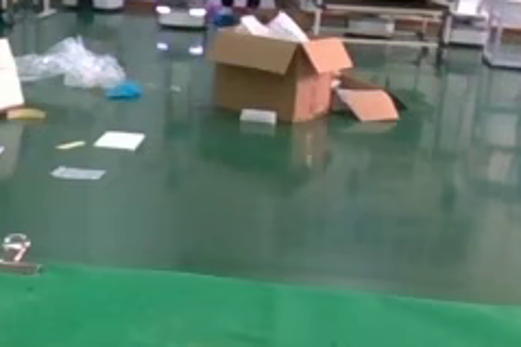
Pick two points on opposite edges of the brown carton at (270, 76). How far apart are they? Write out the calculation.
True size ≈ 59.8 cm
Edges: (214, 72), (331, 82)
Size in pixels = √((331 - 214)² + (82 - 72)²) = 117 px
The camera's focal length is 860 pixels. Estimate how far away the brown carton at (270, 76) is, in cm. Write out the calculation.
Depth = focal length × true size / size in pixels = 860 × 59.8 / 117 = 439.6 cm
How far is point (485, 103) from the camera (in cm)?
461.5
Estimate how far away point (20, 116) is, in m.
3.990
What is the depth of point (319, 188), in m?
3.406
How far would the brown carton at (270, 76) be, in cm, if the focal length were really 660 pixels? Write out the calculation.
Depth = focal length × true size / size in pixels = 660 × 59.8 / 117 = 337.3 cm
